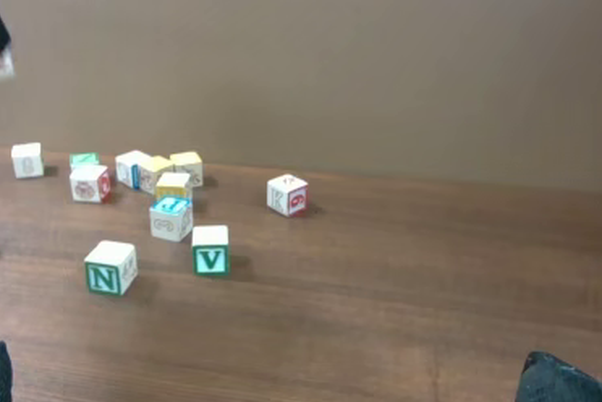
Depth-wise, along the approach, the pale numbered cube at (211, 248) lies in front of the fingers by 29.9 centimetres.
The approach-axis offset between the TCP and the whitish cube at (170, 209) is 35.7 centimetres.
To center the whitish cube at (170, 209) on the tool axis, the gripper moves 8.9 centimetres left and 15.1 centimetres down.
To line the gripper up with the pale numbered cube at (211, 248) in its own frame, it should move 4.6 centimetres left and 15.7 centimetres down.
